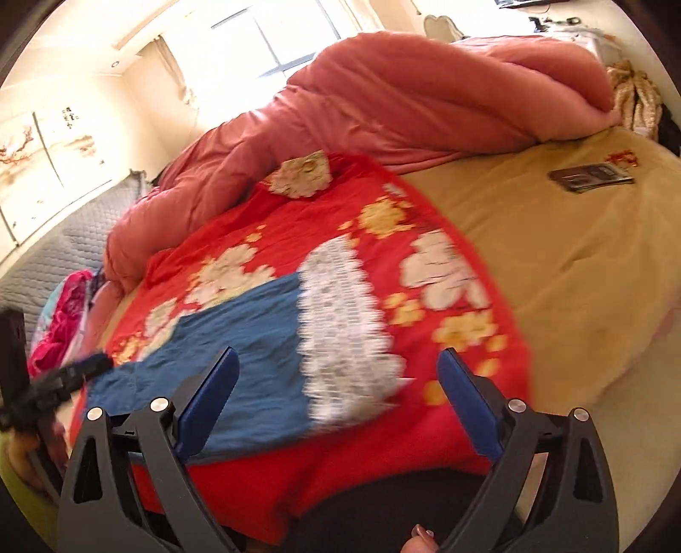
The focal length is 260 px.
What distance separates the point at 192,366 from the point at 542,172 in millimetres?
543

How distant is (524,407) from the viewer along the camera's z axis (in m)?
0.06

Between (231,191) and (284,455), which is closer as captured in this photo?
(284,455)

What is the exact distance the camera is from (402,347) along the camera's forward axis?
17.6 centimetres

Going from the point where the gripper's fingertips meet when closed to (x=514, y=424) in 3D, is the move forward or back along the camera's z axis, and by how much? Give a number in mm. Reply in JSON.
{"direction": "back", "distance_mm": 74}

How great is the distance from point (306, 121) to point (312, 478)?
25.34 inches

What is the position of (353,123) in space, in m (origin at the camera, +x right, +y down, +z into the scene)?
(0.034, -0.339, 0.492)

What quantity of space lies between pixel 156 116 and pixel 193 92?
21.93 inches

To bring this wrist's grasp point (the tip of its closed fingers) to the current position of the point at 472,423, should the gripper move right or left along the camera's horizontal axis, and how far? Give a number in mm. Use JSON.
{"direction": "right", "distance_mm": 46}

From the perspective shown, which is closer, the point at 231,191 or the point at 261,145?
the point at 261,145

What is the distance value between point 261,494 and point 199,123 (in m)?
3.19

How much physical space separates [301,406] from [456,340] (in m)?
0.12

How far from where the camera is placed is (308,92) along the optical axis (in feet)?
1.73

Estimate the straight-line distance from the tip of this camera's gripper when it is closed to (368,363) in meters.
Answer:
0.04

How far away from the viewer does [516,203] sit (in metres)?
0.26

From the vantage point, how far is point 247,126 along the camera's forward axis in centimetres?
60.2

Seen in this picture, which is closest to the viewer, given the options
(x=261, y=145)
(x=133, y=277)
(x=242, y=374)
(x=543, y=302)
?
(x=543, y=302)

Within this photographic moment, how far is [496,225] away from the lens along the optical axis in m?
0.25

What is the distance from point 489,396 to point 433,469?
0.272 feet

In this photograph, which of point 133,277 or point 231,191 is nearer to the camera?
point 231,191

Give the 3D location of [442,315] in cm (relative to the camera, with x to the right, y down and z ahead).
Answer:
(7.7, 2.6, 18.1)

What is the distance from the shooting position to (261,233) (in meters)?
0.52

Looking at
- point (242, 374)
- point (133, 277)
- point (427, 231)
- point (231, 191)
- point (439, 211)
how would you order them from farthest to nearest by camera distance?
1. point (133, 277)
2. point (231, 191)
3. point (439, 211)
4. point (427, 231)
5. point (242, 374)

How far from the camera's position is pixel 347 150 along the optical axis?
1.688ft

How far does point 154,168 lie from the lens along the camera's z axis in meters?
2.09

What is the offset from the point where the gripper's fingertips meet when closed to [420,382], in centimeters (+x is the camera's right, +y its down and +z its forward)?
(5.2, 2.8, 2.3)

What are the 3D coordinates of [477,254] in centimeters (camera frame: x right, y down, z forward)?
(12.7, -2.4, 21.4)
